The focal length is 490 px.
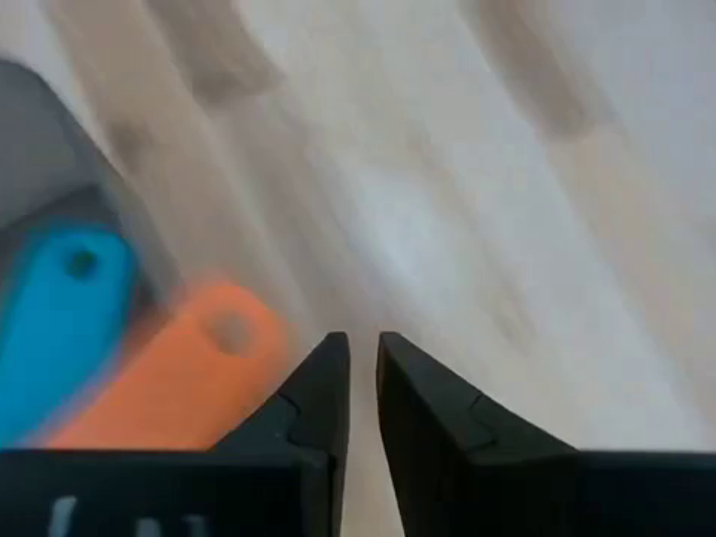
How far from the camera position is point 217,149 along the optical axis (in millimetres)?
198

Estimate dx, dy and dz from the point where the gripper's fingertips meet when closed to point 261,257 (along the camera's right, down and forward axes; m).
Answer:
(-0.042, -0.023, 0.089)

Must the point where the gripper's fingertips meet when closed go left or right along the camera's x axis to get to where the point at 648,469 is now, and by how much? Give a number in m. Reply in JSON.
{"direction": "right", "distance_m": 0.019}

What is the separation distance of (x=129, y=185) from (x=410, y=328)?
5.18 inches

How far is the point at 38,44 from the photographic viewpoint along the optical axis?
191 mm

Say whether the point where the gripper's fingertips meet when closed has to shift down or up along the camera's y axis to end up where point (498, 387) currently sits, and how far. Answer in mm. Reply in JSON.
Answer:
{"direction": "down", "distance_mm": 31}

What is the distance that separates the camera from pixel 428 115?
0.692ft

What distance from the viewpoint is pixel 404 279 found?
205 mm

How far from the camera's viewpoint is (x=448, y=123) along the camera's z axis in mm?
212

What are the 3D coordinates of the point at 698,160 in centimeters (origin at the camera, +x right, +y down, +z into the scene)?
(15.0, -4.8, 22.5)

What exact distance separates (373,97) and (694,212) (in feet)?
0.492

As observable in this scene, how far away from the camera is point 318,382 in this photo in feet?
0.254

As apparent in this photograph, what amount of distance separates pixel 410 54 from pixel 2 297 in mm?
198

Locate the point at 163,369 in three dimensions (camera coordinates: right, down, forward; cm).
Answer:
(-4.4, 2.3, 10.5)

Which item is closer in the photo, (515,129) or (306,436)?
(306,436)

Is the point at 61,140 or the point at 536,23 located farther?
the point at 536,23

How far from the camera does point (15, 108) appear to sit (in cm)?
18.7

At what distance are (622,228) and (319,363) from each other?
0.183 m

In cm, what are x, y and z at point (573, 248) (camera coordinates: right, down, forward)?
(9.2, -0.9, 21.6)

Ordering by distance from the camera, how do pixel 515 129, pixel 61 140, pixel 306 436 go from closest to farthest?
pixel 306 436 < pixel 61 140 < pixel 515 129

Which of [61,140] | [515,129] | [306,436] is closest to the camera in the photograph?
[306,436]

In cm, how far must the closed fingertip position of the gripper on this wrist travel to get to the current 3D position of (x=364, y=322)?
9.3

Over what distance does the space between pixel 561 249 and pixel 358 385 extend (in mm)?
105

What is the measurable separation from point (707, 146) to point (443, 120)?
119 millimetres

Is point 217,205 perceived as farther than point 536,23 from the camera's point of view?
No

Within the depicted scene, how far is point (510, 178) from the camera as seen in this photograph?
0.214 meters

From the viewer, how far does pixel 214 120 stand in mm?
199
